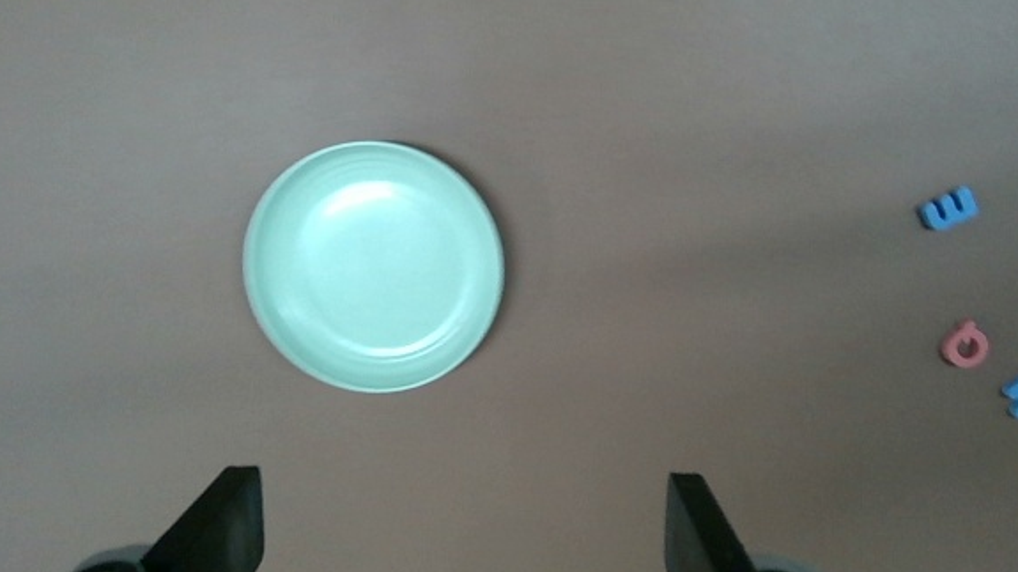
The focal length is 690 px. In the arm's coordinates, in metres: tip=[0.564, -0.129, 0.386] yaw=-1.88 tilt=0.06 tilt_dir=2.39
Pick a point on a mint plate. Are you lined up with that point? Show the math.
Mint plate: at (374, 266)
Going straight down, the gripper lands at: (510, 252)
Gap right in the image ≈ -0.111 m
Gap up in the image ≈ -0.008 m
Image right, in the arm's axes = (cos(yaw), sin(yaw)) = (cos(-1.88), sin(-1.88)) = (-0.304, -0.953)
Image up, in the arm's axes = (-sin(yaw), cos(yaw)) = (0.953, -0.304)
Move = gap right × image right + gap up × image up = -0.111 × (-0.304, -0.953) + (-0.008) × (0.953, -0.304) = (0.026, 0.108) m
New position = tip + move = (0.564, -0.129) + (0.026, 0.108) = (0.590, -0.021) m
Distance to move = √(0.026² + 0.108²) = 0.111 m
Lined up (within 0.02 m)? 0.111 ≥ 0.02, so no
